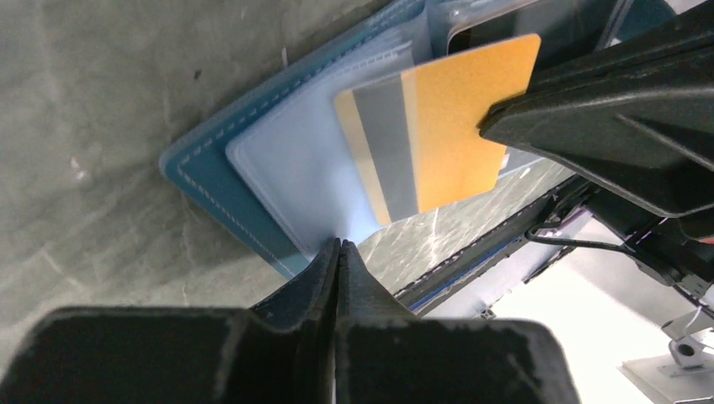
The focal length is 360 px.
[request] Please verify whether the lens is less than 19 centimetres from the surface at (131, 268). Reply YES or NO.
[reply] YES
[request] How far into the scene is the surface at (631, 146), counting from the camera, in cm? No need to be exact.
[reply] 11
[request] How far apart are the surface at (566, 293) and the surface at (533, 39) in real space, point to point, in cm? No need to be exact.
[reply] 114
[request] please estimate depth for the surface at (566, 293)
Report lengths in cm. No need to be exact.
[reply] 104
[request] Between the surface at (489, 194) and the surface at (649, 68), which is nearer the lens?
[reply] surface at (649, 68)
[request] Need depth of the surface at (533, 39) from the camera. Report lengths in cm. No need to be exact.
[reply] 9
[request] Tell me the distance between the camera and the surface at (84, 298). Report lengths in cm. No need to be exact.
[reply] 10
[request] Determine the distance from the surface at (631, 146) to the surface at (84, 298). Report lengths in cm. No need to be exact.
[reply] 17
